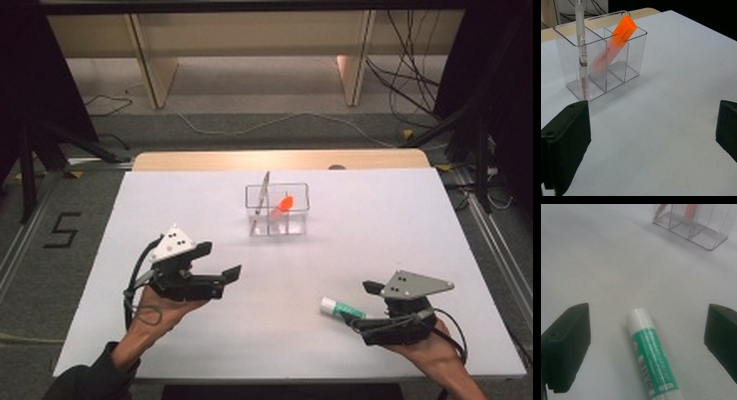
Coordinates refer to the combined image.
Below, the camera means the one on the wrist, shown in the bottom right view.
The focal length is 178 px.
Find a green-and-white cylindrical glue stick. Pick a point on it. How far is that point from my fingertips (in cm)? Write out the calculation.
Where the fingertips would meet: at (645, 312), depth ≈ 11.2 cm
Green-and-white cylindrical glue stick: at (650, 357), depth ≈ 15.0 cm
Ahead = object depth - fingertip depth = 15.0 - 11.2 = 3.8 cm
Right of the fingertips ≈ 0.8 cm
Down from the fingertips ≈ 4.1 cm
Total distance = sqrt(ahead^2 + right^2 + down^2) = sqrt(3.8^2 + 0.8^2 + 4.1^2) = 5.6 cm
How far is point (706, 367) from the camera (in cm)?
17.0
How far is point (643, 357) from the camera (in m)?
0.153
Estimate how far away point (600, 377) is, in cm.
16.6
